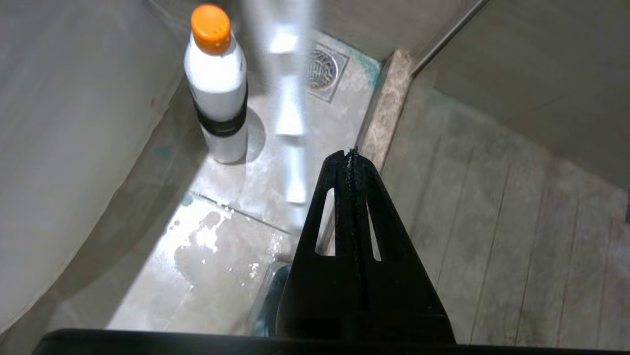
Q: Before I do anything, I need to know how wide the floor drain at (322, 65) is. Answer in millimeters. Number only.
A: 54
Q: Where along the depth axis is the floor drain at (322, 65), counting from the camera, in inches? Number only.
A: 23.1
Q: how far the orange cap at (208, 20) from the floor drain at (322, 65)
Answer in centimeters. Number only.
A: 35.4
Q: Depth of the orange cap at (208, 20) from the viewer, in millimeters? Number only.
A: 257
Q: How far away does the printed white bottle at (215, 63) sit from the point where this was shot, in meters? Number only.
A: 0.281
